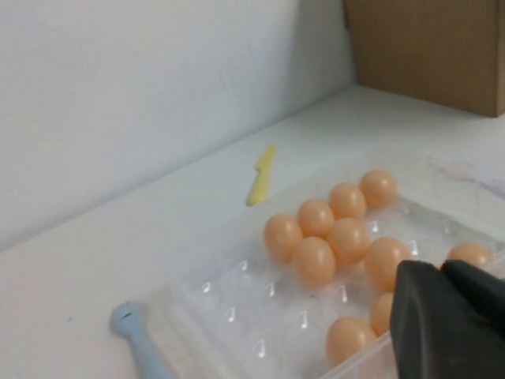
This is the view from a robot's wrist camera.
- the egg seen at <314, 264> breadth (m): 0.042
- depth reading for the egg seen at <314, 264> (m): 0.463
